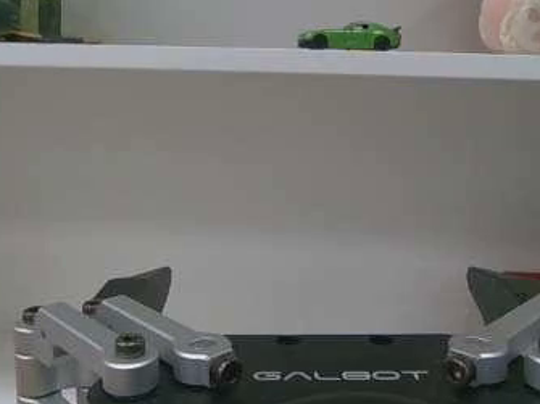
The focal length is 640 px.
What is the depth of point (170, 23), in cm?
73.0
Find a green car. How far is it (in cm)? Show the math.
Position in the image: (352, 37)
Opposite edges: (299, 36), (402, 36)
Size in the image = 402 - 299 = 103 px
Actual size ~ 8.2 cm
Depth = focal length * actual size / size in the image = 640 * 8.2 / 103 = 51.0 cm
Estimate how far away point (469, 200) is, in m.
0.72
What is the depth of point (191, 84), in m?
0.73
